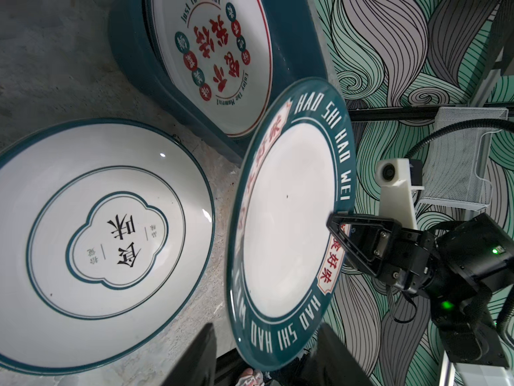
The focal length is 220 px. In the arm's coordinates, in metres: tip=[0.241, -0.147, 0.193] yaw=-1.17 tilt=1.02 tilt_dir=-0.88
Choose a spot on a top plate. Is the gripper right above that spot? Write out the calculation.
Top plate: pixel (285, 256)
Where the gripper would land: (232, 318)
Gap right in the image ~ 0.088 m
Gap up in the image ~ -0.009 m, after correcting for the viewing angle (in raw pixels, the point is above the landing spot)
Image right, in the arm's axes = (cos(yaw), sin(yaw)) = (cos(-1.17), sin(-1.17)) = (0.390, -0.921)
Image up, in the arm's axes = (-sin(yaw), cos(yaw)) = (0.921, 0.390)
Move = gap right * image right + gap up * image up = 0.088 * (0.390, -0.921) + (-0.009) * (0.921, 0.390) = (0.026, -0.085) m
New position = tip + move = (0.241, -0.147) + (0.026, -0.085) = (0.267, -0.232) m
Distance to move = sqrt(0.026**2 + (-0.085)**2) = 0.089 m
Lined up (within 0.02 m)? 0.089 >= 0.02, so no
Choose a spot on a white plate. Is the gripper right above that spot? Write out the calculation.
White plate: pixel (84, 217)
Where the gripper would land: (232, 318)
Gap right in the image ~ 0.003 m
Gap up in the image ~ 0.022 m
Image right, in the arm's axes = (cos(yaw), sin(yaw)) = (cos(-1.17), sin(-1.17)) = (0.390, -0.921)
Image up, in the arm's axes = (-sin(yaw), cos(yaw)) = (0.921, 0.390)
Move = gap right * image right + gap up * image up = 0.003 * (0.390, -0.921) + 0.022 * (0.921, 0.390) = (0.021, 0.006) m
New position = tip + move = (0.241, -0.147) + (0.021, 0.006) = (0.262, -0.141) m
Distance to move = sqrt(0.021**2 + 0.006**2) = 0.022 m
Lined up (within 0.02 m)? 0.022 >= 0.02, so no
